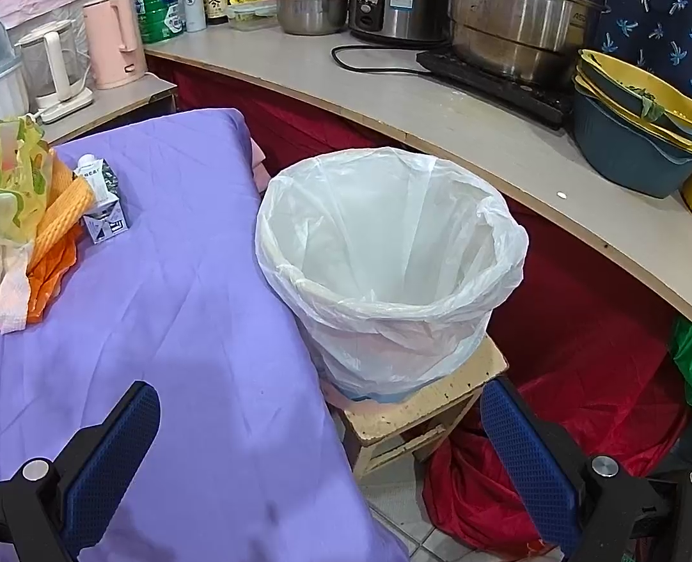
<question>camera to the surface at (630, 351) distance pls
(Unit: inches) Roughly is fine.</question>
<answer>roughly 18 in</answer>
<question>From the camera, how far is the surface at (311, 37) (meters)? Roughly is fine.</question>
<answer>roughly 0.81 m</answer>
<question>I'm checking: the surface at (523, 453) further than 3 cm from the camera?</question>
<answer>yes</answer>
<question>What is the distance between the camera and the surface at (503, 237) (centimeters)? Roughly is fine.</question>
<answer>roughly 34 cm</answer>
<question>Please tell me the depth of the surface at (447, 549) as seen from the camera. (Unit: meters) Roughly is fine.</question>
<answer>roughly 0.78 m</answer>
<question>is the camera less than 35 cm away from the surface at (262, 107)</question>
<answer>no</answer>
